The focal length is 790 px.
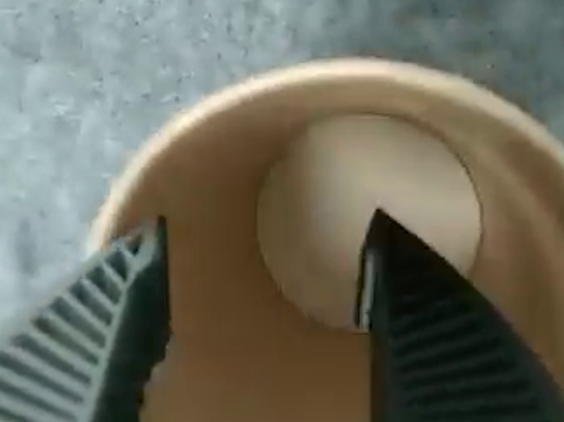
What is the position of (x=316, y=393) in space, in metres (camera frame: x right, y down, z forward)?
(0.007, 0.036, 0.166)

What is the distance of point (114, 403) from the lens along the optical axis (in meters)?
0.097

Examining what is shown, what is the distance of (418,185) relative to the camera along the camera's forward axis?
18.1 cm

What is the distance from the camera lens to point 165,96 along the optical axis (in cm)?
18.0

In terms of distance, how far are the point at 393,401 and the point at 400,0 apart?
108 millimetres

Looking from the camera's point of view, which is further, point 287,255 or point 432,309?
point 287,255

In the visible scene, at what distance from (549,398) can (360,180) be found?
93mm

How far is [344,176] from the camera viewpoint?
18.1 centimetres

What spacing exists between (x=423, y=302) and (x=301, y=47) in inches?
3.33

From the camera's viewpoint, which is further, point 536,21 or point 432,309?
point 536,21

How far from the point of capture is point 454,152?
6.93 inches

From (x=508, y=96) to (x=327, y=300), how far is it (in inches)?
2.43

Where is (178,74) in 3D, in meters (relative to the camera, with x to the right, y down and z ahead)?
(-0.023, -0.031, 0.178)

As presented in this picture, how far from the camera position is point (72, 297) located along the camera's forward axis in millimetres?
108

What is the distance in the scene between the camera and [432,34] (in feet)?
0.575

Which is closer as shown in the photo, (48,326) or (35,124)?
(48,326)

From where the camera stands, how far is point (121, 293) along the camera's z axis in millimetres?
110
